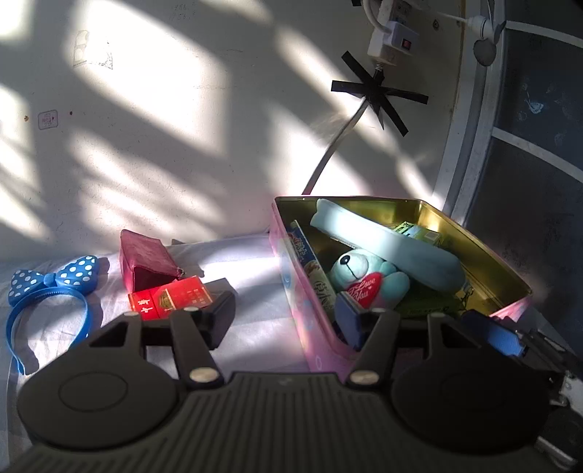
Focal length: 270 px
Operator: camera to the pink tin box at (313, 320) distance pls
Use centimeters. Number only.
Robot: 21.9
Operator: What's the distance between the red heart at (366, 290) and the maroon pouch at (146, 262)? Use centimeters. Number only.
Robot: 24.4
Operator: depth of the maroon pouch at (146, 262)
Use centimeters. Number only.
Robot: 28.5
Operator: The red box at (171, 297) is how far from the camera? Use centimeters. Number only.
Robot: 26.5
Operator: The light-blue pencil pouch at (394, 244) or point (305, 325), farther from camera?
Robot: light-blue pencil pouch at (394, 244)
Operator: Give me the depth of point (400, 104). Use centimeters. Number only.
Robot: 42.9
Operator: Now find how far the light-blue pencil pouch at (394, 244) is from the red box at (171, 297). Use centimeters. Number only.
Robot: 24.6
